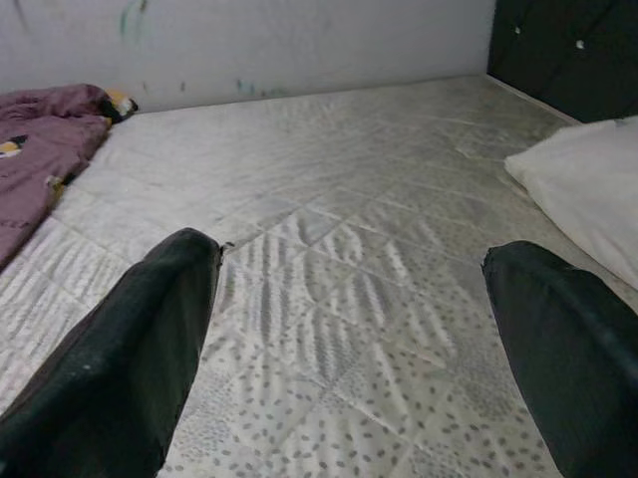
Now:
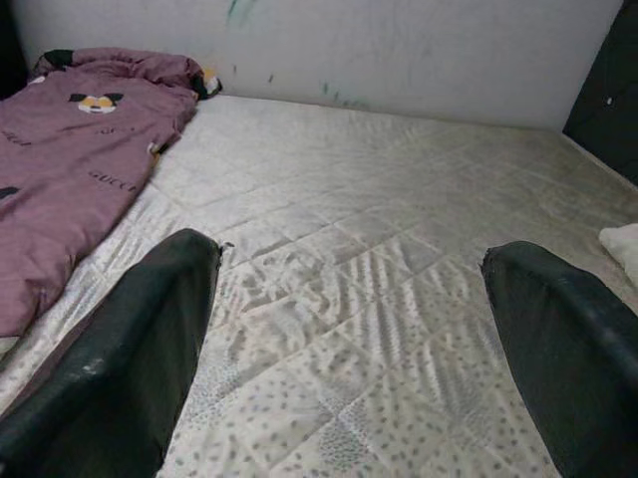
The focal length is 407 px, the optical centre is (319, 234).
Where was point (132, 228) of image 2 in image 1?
[24, 263]
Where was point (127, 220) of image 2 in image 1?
[20, 257]
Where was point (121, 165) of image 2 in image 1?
[17, 205]
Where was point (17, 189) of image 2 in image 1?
out of view
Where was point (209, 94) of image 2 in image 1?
[123, 116]
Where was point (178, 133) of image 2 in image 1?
[86, 161]
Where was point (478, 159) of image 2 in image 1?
[395, 119]
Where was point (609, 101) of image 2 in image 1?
[517, 30]
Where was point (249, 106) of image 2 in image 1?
[165, 118]
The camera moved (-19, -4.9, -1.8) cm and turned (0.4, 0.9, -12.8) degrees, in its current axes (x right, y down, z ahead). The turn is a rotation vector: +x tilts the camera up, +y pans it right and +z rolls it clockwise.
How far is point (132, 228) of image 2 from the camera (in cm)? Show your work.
In image 1: (24, 263)
Lens distortion: small
Without the rotation = (24, 263) rotated by (-0.4, -0.9, 12.8) degrees = (15, 199)
Shift in x = 15 − 132 = -117 px
Pixels from centre = 15 − 319 = -304 px
Depth = (focal length × move right − pixels from centre × move ahead) / shift = (407 × (-19) − (-304) × (-1.8)) / (-117) = (-7733 − 547.2) / (-117) = -8280.2 / (-117) = 70.8 cm
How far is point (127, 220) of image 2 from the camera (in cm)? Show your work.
In image 1: (20, 257)
Lens distortion: small
Without the rotation = (20, 257) rotated by (-0.4, -0.9, 12.8) degrees = (12, 192)
Shift in x = 12 − 127 = -115 px
Pixels from centre = 12 − 319 = -307 px
Depth = (focal length × move right − pixels from centre × move ahead) / shift = (407 × (-19) − (-307) × (-1.8)) / (-115) = (-7733 − 552.6) / (-115) = -8285.6 / (-115) = 72.0 cm
